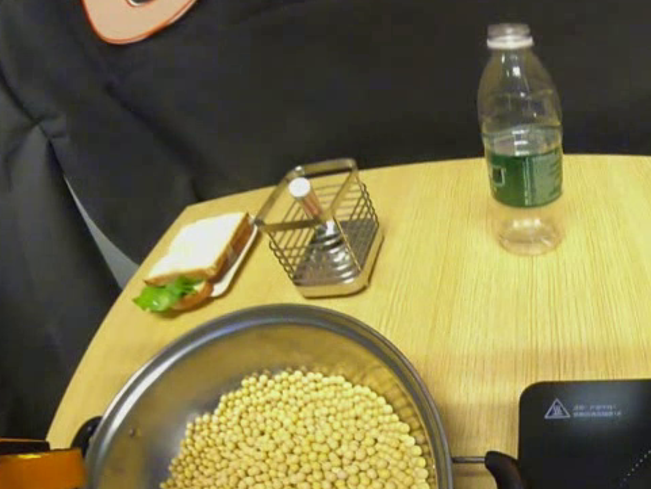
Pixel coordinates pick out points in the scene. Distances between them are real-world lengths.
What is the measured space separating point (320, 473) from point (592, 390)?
176 mm

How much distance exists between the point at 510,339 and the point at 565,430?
0.115 m

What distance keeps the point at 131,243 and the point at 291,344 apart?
616 mm

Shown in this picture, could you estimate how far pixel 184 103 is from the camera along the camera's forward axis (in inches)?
23.26

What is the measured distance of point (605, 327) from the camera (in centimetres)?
26.6

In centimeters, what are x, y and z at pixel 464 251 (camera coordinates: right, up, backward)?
(12.7, -0.5, -38.9)

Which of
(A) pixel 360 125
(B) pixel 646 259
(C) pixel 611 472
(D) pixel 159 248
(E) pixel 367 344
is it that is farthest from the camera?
(D) pixel 159 248

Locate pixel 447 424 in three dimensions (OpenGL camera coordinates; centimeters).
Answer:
(7.6, -13.2, -25.3)

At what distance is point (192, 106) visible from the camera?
59.1 cm

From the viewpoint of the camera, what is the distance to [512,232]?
35.0 cm

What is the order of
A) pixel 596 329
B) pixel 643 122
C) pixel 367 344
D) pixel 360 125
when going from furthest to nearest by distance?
pixel 360 125
pixel 643 122
pixel 596 329
pixel 367 344

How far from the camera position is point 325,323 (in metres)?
0.259

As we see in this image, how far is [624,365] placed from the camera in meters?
0.234

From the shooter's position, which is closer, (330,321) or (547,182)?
(330,321)

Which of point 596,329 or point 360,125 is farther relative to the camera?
point 360,125

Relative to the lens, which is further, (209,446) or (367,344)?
(209,446)

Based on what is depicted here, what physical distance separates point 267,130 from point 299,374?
1.390 ft

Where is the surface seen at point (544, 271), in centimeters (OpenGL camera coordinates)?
(18.2, -2.1, -33.3)

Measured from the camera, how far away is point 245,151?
0.643 m

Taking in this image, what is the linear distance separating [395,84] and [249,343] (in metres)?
0.380

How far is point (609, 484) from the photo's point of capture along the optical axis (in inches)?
5.69

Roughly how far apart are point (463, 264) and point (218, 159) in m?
0.456

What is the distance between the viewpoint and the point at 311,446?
0.255m
